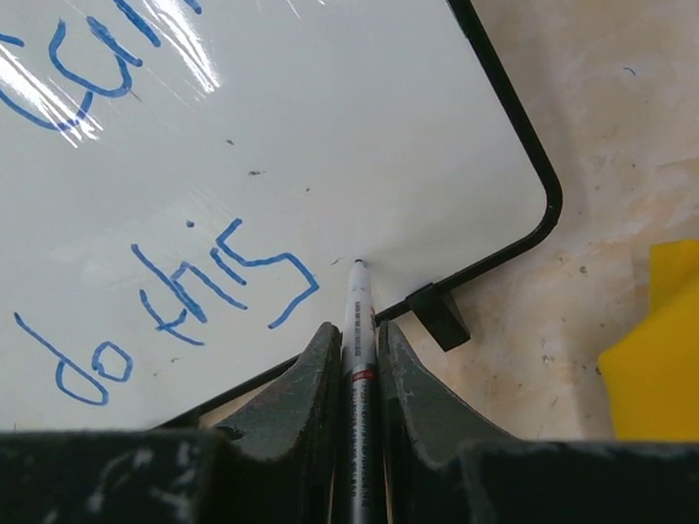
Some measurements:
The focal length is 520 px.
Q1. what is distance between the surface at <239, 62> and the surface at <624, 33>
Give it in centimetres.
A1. Around 18.8 cm, point to point.

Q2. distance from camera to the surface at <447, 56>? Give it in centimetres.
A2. About 16.9 cm.

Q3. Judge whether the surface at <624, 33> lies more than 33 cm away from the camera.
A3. No

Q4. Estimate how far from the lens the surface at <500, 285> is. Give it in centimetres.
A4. I'd say 23.1 cm.

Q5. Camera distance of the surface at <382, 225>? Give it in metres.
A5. Estimated at 0.201 m.

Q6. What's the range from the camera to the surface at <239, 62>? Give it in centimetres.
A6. I'd say 17.2 cm.

